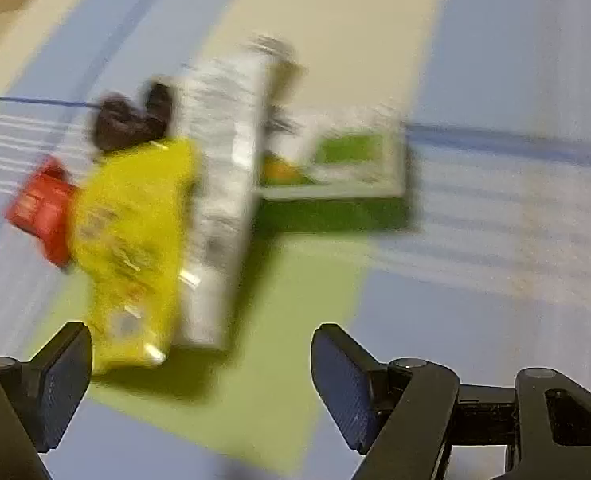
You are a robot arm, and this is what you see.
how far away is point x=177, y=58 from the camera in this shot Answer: It's roughly 0.376 meters from the lens.
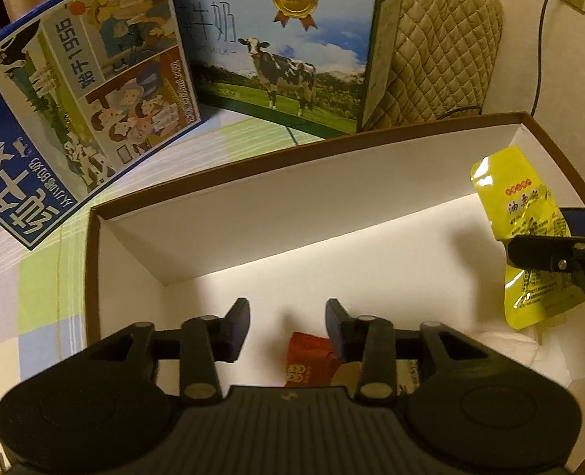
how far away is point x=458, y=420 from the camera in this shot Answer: It's roughly 0.046 meters from the lens.
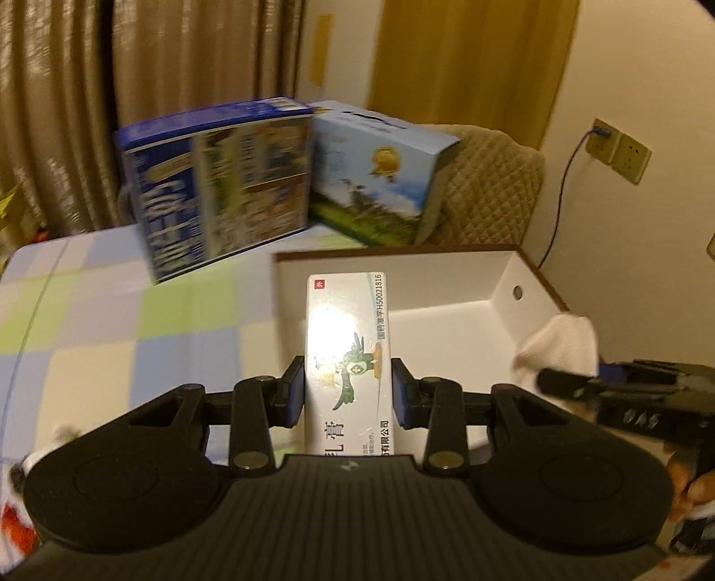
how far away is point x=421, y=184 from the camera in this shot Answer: It's roughly 0.464 meters from the lens.
